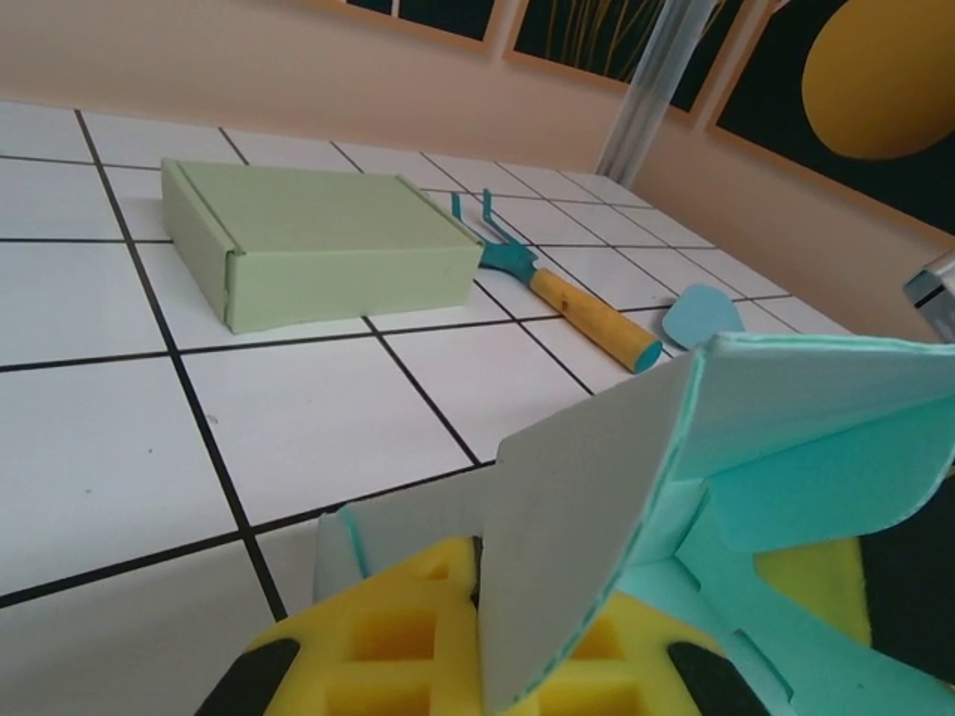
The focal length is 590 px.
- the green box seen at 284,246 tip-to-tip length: 16.5 cm
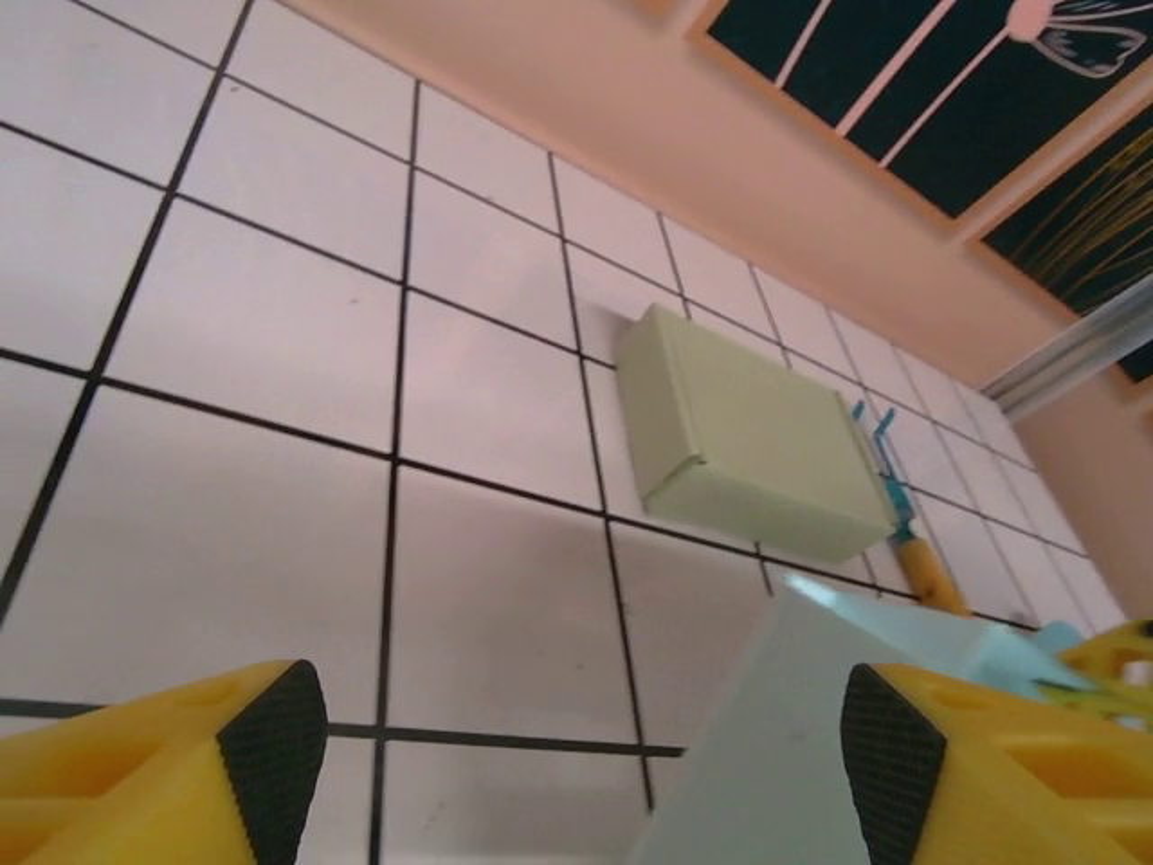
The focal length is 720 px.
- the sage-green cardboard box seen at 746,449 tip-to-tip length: 16.6 cm
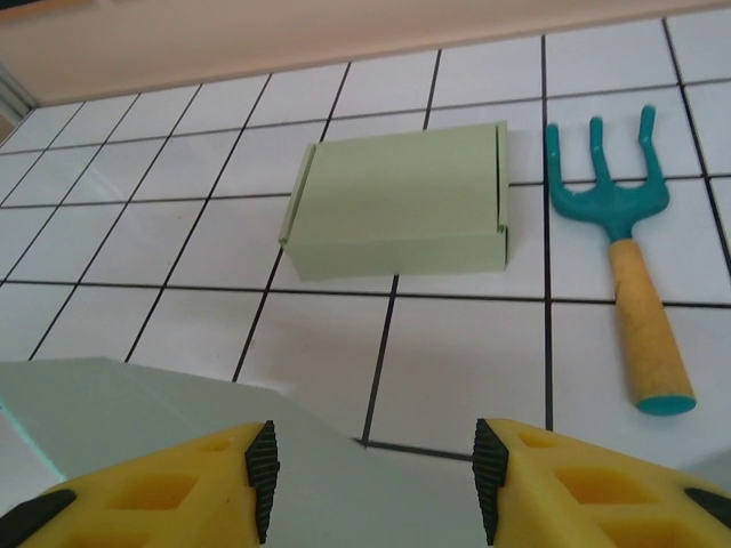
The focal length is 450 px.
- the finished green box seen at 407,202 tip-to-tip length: 15.1 cm
